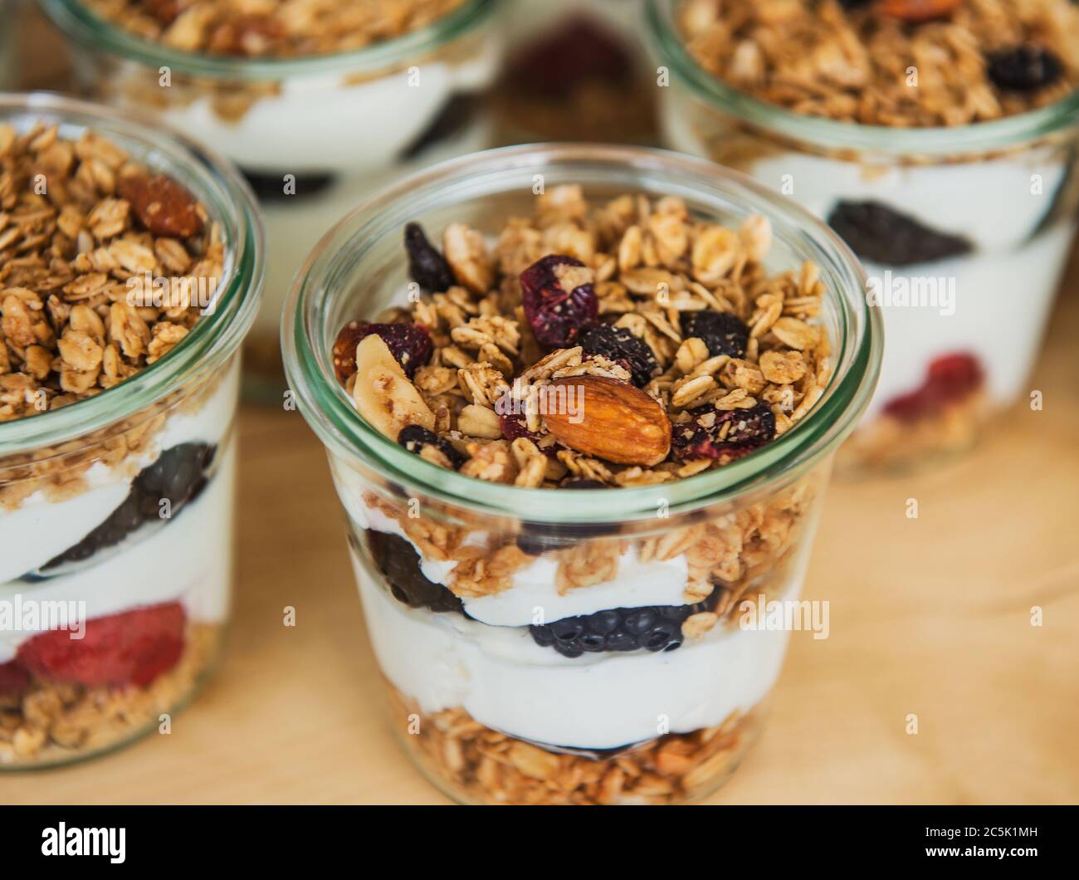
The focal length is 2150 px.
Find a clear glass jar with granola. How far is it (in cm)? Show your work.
Location: (579, 458)
Opposite edges: (568, 798), (590, 150)
Apparent size = sqrt((590 - 568)**2 + (798 - 150)**2) = 648 px
Physical size ~ 10.4 cm
Distance = focal length * physical size / apparent size = 2150 * 10.4 / 648 = 34.5 cm
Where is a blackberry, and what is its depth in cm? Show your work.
Location: (619, 629)
Opposite edges: (535, 640), (715, 606)
Apparent size = sqrt((715 - 535)**2 + (640 - 606)**2) = 183 px
Physical size ~ 2.8 cm
Distance = focal length * physical size / apparent size = 2150 * 2.8 / 183 = 32.9 cm
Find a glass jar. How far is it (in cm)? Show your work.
Location: (563, 534)
Opposite edges: (536, 150), (596, 798)
Apparent size = sqrt((596 - 536)**2 + (798 - 150)**2) = 651 px
Physical size ~ 10.4 cm
Distance = focal length * physical size / apparent size = 2150 * 10.4 / 651 = 34.3 cm
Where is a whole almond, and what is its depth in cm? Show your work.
Location: (607, 420)
Opposite edges: (544, 396), (670, 444)
Apparent size = sqrt((670 - 544)**2 + (444 - 396)**2) = 135 px
Physical size ~ 2.1 cm
Distance = focal length * physical size / apparent size = 2150 * 2.1 / 135 = 33.4 cm
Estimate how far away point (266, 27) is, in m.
0.413
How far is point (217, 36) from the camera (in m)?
0.411
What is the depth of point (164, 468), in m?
0.351
